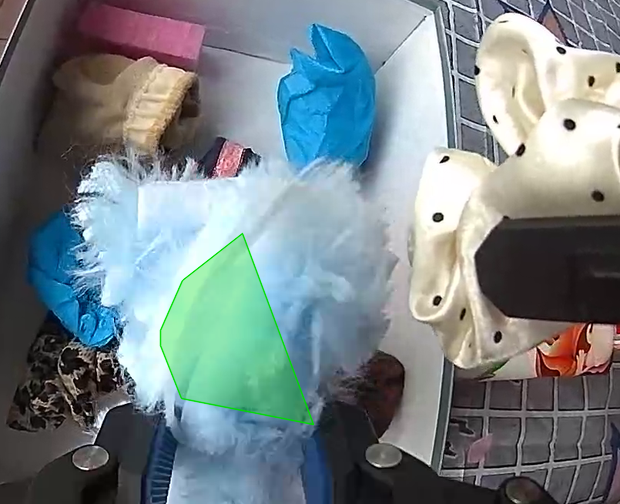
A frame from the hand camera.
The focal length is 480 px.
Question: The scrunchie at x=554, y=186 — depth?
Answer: 76 millimetres

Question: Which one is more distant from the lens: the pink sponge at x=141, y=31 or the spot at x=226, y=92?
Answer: the spot at x=226, y=92

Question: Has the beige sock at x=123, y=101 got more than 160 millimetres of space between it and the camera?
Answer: yes

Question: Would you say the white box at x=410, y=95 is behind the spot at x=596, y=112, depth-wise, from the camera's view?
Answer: yes

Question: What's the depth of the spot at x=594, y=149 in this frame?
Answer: 69 millimetres

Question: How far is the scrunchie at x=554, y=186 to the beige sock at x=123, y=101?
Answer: 197 millimetres

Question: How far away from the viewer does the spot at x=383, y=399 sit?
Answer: 201 millimetres

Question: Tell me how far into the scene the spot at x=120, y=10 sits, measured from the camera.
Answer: 221 millimetres

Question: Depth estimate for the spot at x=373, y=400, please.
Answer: 199 millimetres

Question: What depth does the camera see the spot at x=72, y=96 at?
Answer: 206 millimetres

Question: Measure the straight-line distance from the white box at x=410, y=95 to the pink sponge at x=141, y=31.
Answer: 154 millimetres

